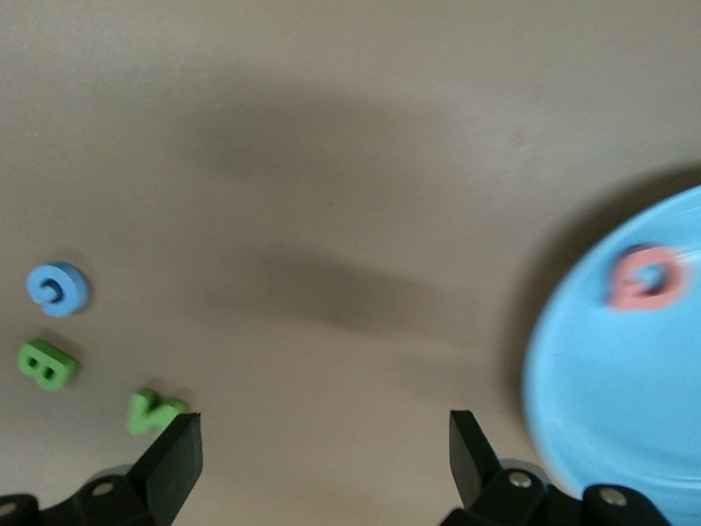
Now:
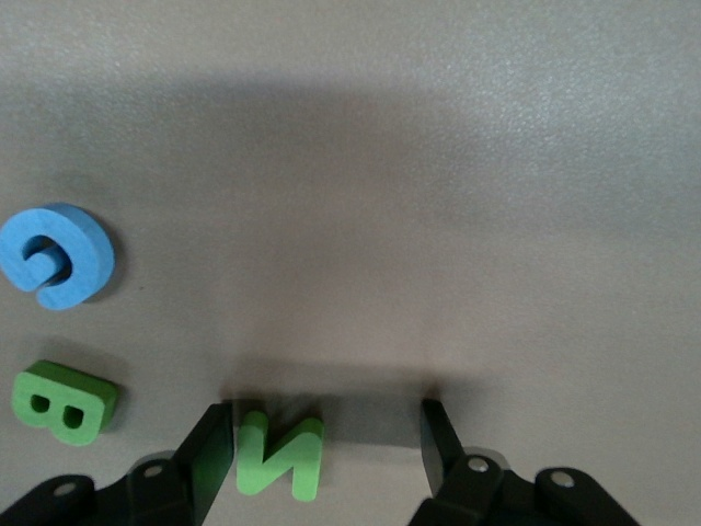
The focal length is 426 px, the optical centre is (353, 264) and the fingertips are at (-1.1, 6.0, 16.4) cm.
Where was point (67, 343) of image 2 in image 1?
[53, 332]
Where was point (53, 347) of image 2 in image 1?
[45, 333]
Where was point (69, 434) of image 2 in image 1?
[45, 382]
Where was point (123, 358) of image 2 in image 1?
[83, 347]
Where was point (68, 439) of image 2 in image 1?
[43, 385]
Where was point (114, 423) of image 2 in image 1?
[72, 381]
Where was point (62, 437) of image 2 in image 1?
[41, 383]
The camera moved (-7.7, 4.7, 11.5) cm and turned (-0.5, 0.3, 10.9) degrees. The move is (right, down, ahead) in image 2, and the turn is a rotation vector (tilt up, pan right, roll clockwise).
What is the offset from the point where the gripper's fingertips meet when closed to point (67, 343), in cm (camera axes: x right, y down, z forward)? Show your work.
Match in image 1: (53, 332)
Lens distortion: small
With the camera's turn undone = (53, 332) rotated by (0.5, -0.3, -10.9) degrees = (68, 384)
Shift in y = 384 - 343 = 41 px
Pixels from centre = 384 - 264 = 120 px
Depth = (focal length * move down - pixels from centre * move ahead) / shift = (426 * 4.7 - 120 * 11.5) / 41 = (2002.2 - 1380) / 41 = 622.2 / 41 = 15.2 cm
Right of the camera ~ -10.4 cm
Down from the camera ~ 2.8 cm
Offset = (right, down, depth) - fingertips = (-10.4, 2.8, 15.2) - (-1.1, 6.0, 16.4) = (-9.3, -3.2, -1.2) cm
Is that point where the fingertips would close? no
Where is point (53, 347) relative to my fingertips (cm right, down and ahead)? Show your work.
Match in image 1: (45, 333)
Lens distortion: small
With the camera's turn undone = (45, 333) rotated by (0.5, -0.3, -10.9) degrees = (61, 387)
Shift in y = 387 - 347 = 40 px
Pixels from centre = 387 - 264 = 123 px
Depth = (focal length * move down - pixels from centre * move ahead) / shift = (426 * 4.7 - 123 * 11.5) / 40 = (2002.2 - 1414.5) / 40 = 587.7 / 40 = 14.7 cm
Right of the camera ~ -10.5 cm
Down from the camera ~ 2.9 cm
Offset = (right, down, depth) - fingertips = (-10.5, 2.9, 14.7) - (-1.1, 6.0, 16.4) = (-9.4, -3.1, -1.7) cm
Is that point where the fingertips would close? no
